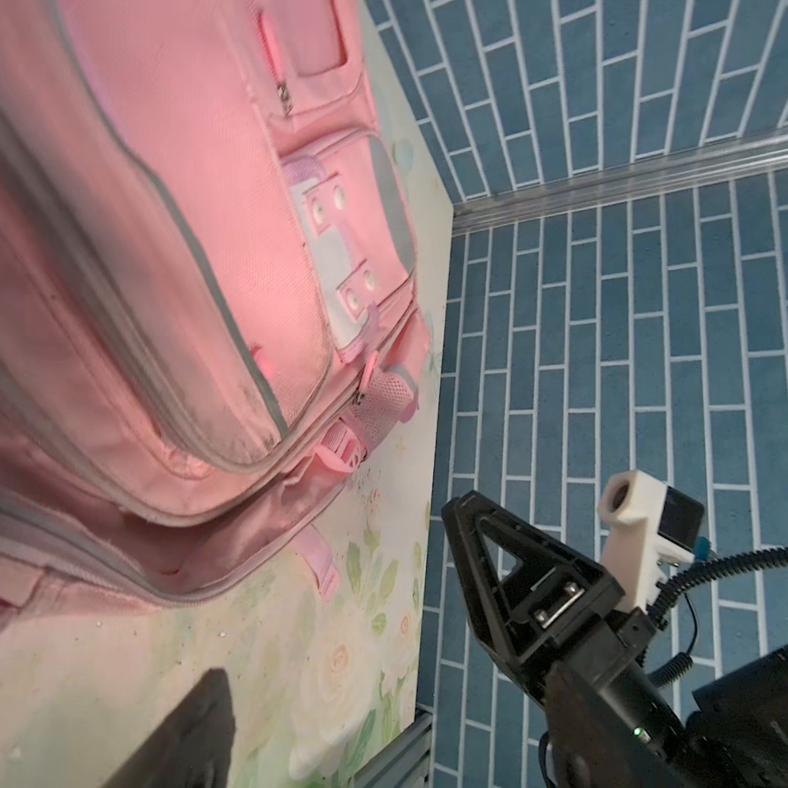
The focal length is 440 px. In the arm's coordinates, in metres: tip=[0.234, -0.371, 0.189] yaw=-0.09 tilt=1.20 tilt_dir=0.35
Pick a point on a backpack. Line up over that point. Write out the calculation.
Backpack: at (103, 335)
Going straight down, the gripper lands at: (48, 581)
Gap right in the picture ≈ 0.015 m
Gap up in the picture ≈ 0.075 m
Picture right, in the arm's axes = (cos(yaw), sin(yaw)) = (cos(-0.09), sin(-0.09)) = (0.996, -0.090)
Picture up, in the arm's axes = (-sin(yaw), cos(yaw)) = (0.090, 0.996)
Move = gap right × picture right + gap up × picture up = 0.015 × (0.996, -0.090) + 0.075 × (0.090, 0.996) = (0.022, 0.073) m
New position = tip + move = (0.234, -0.371) + (0.022, 0.073) = (0.256, -0.298) m
Distance to move = √(0.022² + 0.073²) = 0.076 m
Lined up to begin with (within 0.02 m)? 0.076 ≥ 0.02, so no
